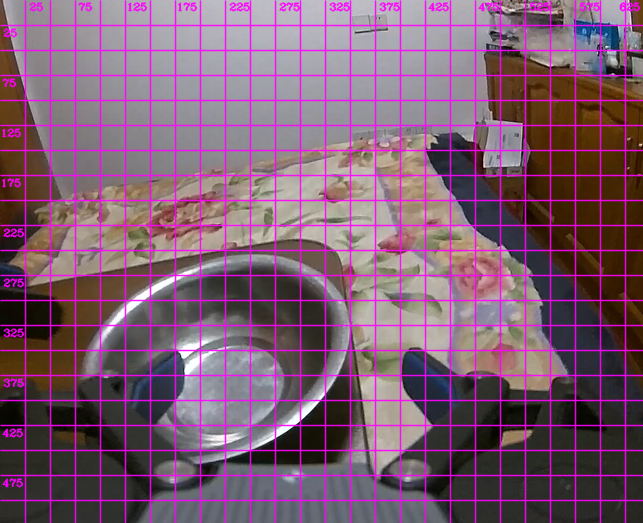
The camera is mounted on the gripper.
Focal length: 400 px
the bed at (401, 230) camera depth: 87 cm.
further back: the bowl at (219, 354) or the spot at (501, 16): The spot at (501, 16).
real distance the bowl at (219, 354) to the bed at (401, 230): 70 cm.
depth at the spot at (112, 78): 180 cm.
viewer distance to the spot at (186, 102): 192 cm.
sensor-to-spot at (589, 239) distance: 123 cm.
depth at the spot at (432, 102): 196 cm.
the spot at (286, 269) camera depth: 22 cm.
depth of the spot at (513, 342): 54 cm.
